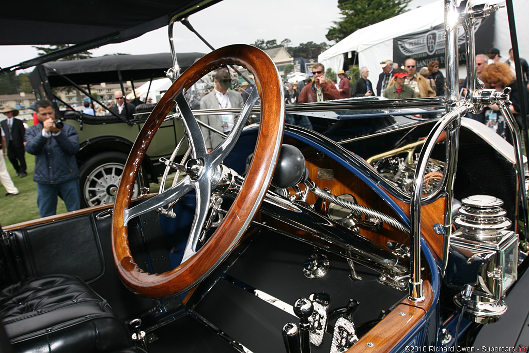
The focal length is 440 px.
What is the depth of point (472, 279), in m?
1.895
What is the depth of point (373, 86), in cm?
299.8
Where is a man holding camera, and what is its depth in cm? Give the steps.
Location: (53, 160)
Endpoints: (45, 100), (56, 212)
Apparent size = √((56 - 45)² + (212 - 100)²) = 113 px
Actual size ≈ 120.0 cm
Distance = focal length × actual size / apparent size = 440 × 120.0 / 113 = 467.3 cm
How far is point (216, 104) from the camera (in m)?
2.713
